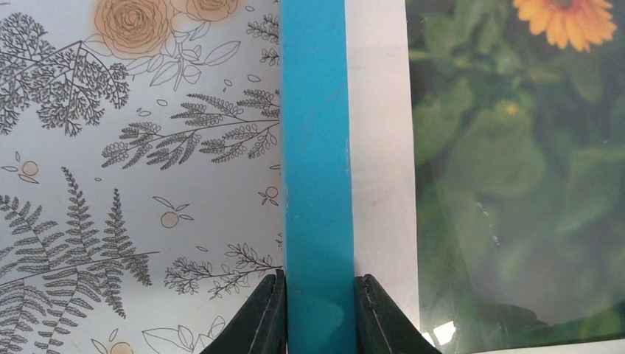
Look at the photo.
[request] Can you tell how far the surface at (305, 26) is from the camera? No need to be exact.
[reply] I'd say 0.10m.
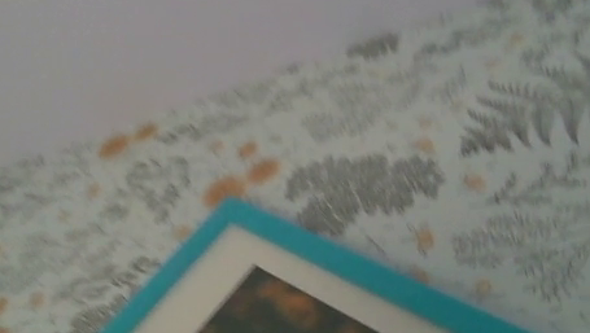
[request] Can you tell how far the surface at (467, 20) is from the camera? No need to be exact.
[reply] I'd say 0.57m.
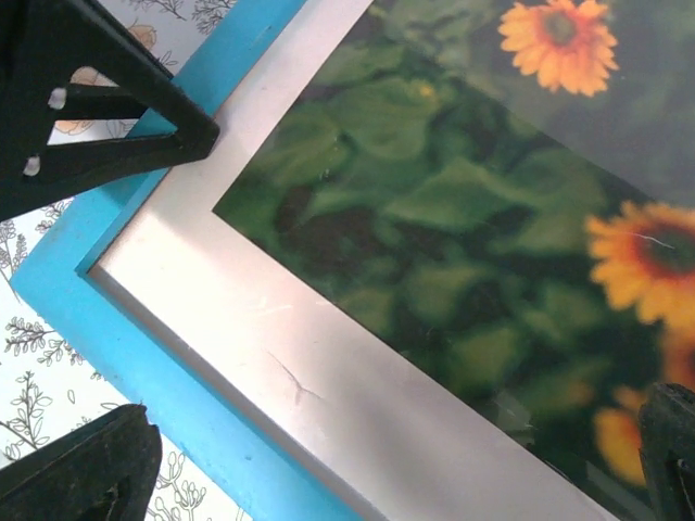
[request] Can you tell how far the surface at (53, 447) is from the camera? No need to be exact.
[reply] I'd say 0.07m.
